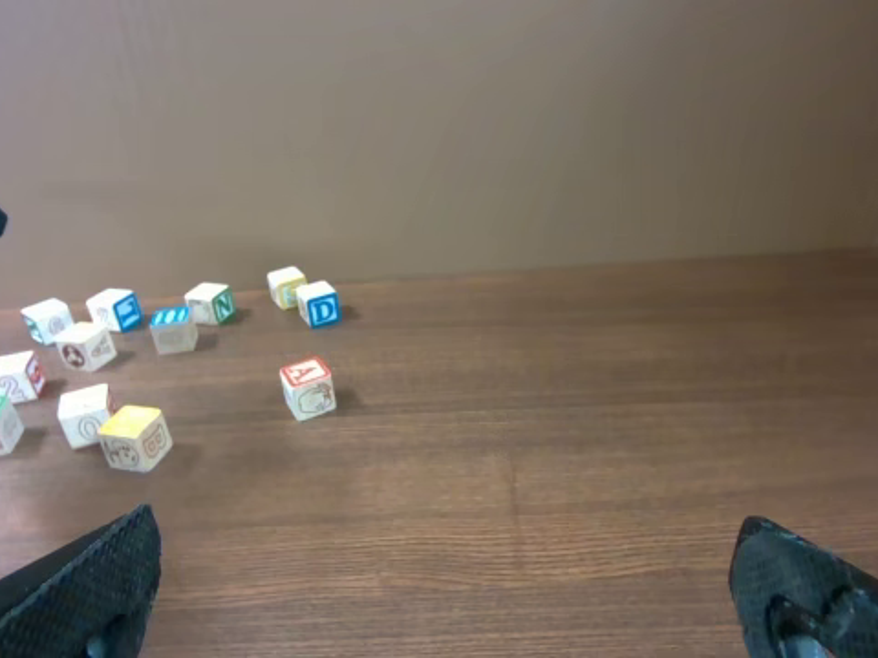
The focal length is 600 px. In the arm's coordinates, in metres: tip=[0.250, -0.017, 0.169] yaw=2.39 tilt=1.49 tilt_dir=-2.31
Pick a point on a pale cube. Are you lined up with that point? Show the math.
Pale cube: pixel (132, 435)
Spot straight below the gripper: below the picture
Gap right in the picture ≈ -0.206 m
Gap up in the picture ≈ 0.225 m
Picture right, in the arm's axes = (cos(yaw), sin(yaw)) = (cos(2.39), sin(2.39)) = (-0.731, 0.683)
Picture up, in the arm's axes = (-sin(yaw), cos(yaw)) = (-0.683, -0.731)
Move = gap right · picture right + gap up · picture up = -0.206 · (-0.731, 0.683) + 0.225 · (-0.683, -0.731) = (-0.003, -0.305) m
Goal = tip + move = (0.250, -0.017) + (-0.003, -0.305) = (0.247, -0.322) m
Length of the move = √((-0.003)² + (-0.305)²) = 0.305 m
Lined up (within 0.02 m)? 0.305 ≥ 0.02, so no
